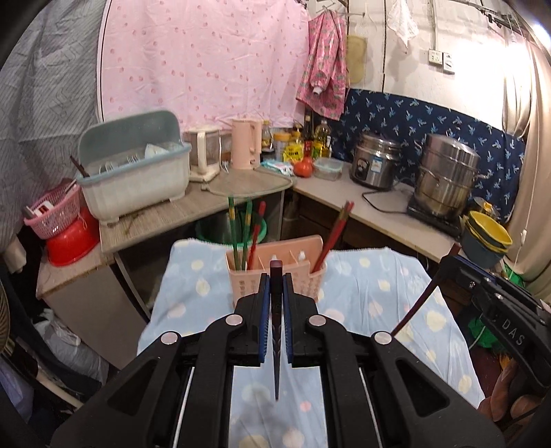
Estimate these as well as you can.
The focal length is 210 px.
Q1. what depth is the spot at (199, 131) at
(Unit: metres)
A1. 0.746

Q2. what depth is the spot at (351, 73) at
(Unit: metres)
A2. 1.088

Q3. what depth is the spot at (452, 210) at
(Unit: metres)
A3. 0.649

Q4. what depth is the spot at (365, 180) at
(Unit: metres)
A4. 0.971

